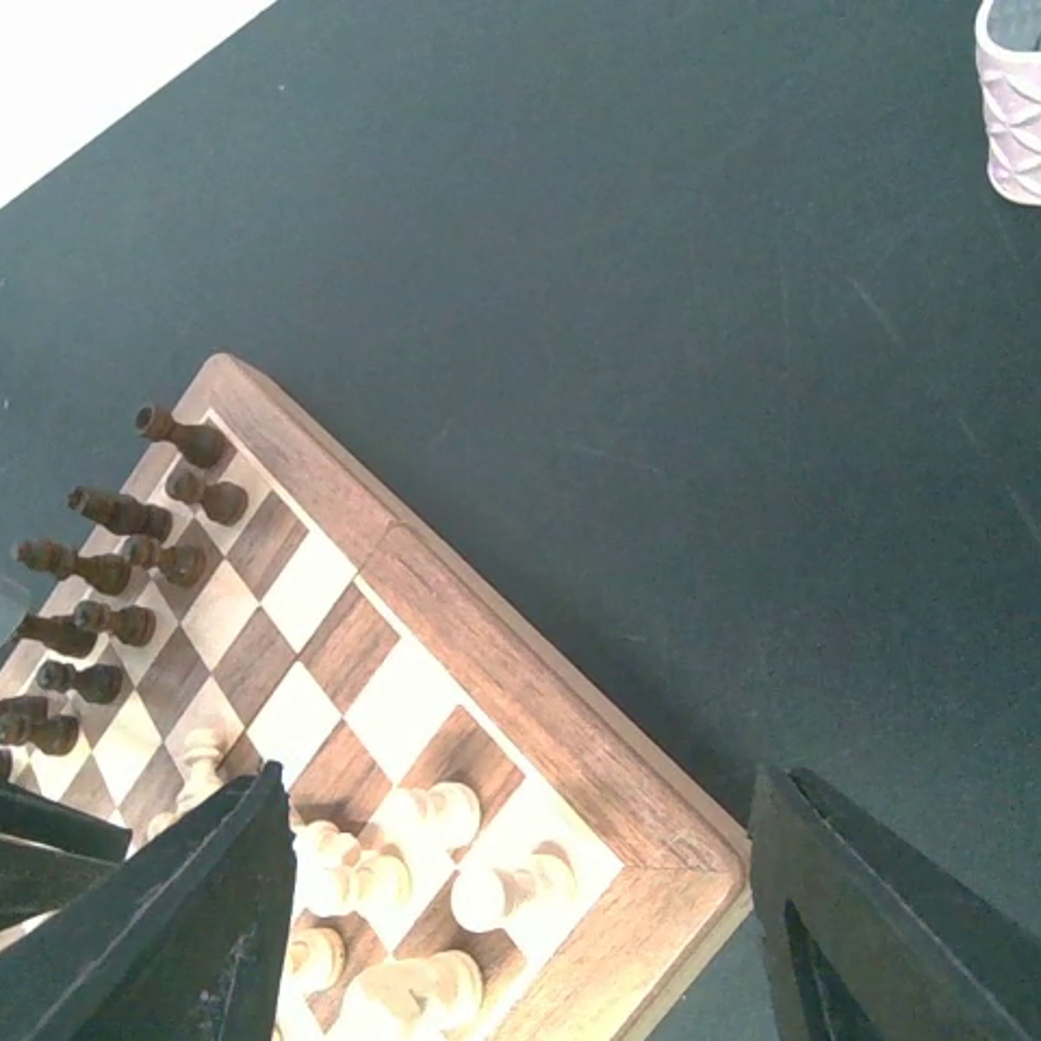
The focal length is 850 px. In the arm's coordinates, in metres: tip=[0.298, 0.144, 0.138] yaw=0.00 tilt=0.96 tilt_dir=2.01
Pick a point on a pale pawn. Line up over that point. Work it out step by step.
Pale pawn: pixel (489, 894)
Going straight down, the gripper lands at: (807, 842)
Gap right in the image ≈ -0.053 m
Gap up in the image ≈ -0.011 m
Image right, in the arm's axes = (cos(yaw), sin(yaw)) = (cos(0.00), sin(0.00)) = (1.000, 0.000)
Image up, in the arm's axes = (-sin(yaw), cos(yaw)) = (0.000, 1.000)
Move = gap right * image right + gap up * image up = -0.053 * (1.000, 0.000) + (-0.011) * (0.000, 1.000) = (-0.053, -0.011) m
Target = tip + move = (0.298, 0.144) + (-0.053, -0.011) = (0.245, 0.133) m
Distance to move = sqrt((-0.053)^2 + (-0.011)^2) = 0.054 m
Lined up to begin with (within 0.02 m)? 0.054 >= 0.02, so no
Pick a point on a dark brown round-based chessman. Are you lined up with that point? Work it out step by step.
Dark brown round-based chessman: pixel (198, 443)
Going straight down, the gripper lands at: (807, 842)
Gap right in the image ≈ -0.199 m
Gap up in the image ≈ 0.143 m
Image right, in the arm's axes = (cos(yaw), sin(yaw)) = (cos(0.00), sin(0.00)) = (1.000, 0.000)
Image up, in the arm's axes = (-sin(yaw), cos(yaw)) = (0.000, 1.000)
Move = gap right * image right + gap up * image up = -0.199 * (1.000, 0.000) + 0.143 * (0.000, 1.000) = (-0.199, 0.143) m
Target = tip + move = (0.298, 0.144) + (-0.199, 0.143) = (0.099, 0.287) m
Distance to move = sqrt((-0.199)^2 + 0.143^2) = 0.245 m
Lined up (within 0.02 m)? 0.245 >= 0.02, so no
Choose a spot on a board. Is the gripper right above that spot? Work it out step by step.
Board: pixel (343, 651)
Going straight down, the gripper lands at: (807, 842)
Gap right in the image ≈ -0.126 m
Gap up in the image ≈ 0.056 m
Image right, in the arm's axes = (cos(yaw), sin(yaw)) = (cos(0.00), sin(0.00)) = (1.000, 0.000)
Image up, in the arm's axes = (-sin(yaw), cos(yaw)) = (0.000, 1.000)
Move = gap right * image right + gap up * image up = -0.126 * (1.000, 0.000) + 0.056 * (0.000, 1.000) = (-0.126, 0.056) m
Target = tip + move = (0.298, 0.144) + (-0.126, 0.056) = (0.172, 0.200) m
Distance to move = sqrt((-0.126)^2 + 0.056^2) = 0.138 m
Lined up (within 0.02 m)? 0.138 >= 0.02, so no
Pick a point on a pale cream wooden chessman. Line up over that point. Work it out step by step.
Pale cream wooden chessman: pixel (397, 998)
Going straight down, the gripper lands at: (807, 842)
Gap right in the image ≈ -0.078 m
Gap up in the image ≈ -0.033 m
Image right, in the arm's axes = (cos(yaw), sin(yaw)) = (cos(0.00), sin(0.00)) = (1.000, 0.000)
Image up, in the arm's axes = (-sin(yaw), cos(yaw)) = (0.000, 1.000)
Move = gap right * image right + gap up * image up = -0.078 * (1.000, 0.000) + (-0.033) * (0.000, 1.000) = (-0.078, -0.033) m
Target = tip + move = (0.298, 0.144) + (-0.078, -0.033) = (0.220, 0.111) m
Distance to move = sqrt((-0.078)^2 + (-0.033)^2) = 0.085 m
Lined up to begin with (within 0.02 m)? 0.085 >= 0.02, so no
